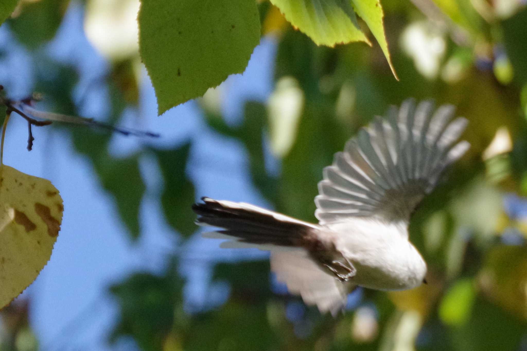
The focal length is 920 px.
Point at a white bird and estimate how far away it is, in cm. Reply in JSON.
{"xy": [354, 211], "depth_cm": 47.6}
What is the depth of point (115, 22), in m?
0.553
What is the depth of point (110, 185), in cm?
69.8
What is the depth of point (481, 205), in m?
0.661
